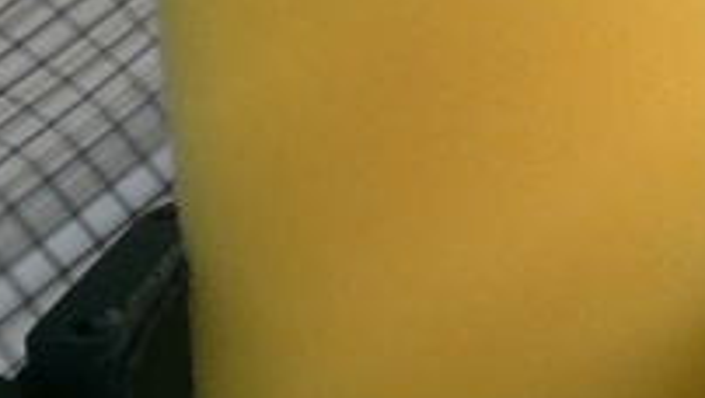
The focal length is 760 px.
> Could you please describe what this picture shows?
A plain yellow surface fills most of the view at very close range, with a dark gripper-like part at the lower left and a dark wire grid over a pale background at the upper left.
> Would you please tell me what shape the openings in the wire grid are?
They are roughly diamond-shaped, four-sided openings.
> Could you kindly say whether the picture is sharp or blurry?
Rather blurry and soft.
> Work out how far the point near (479, 225) is from the camera's viewpoint. Use cm. Round it.
Approximately 8cm
> Say whether pixel (113, 61) sits closer to the lens than pixel (273, 26) does.
No
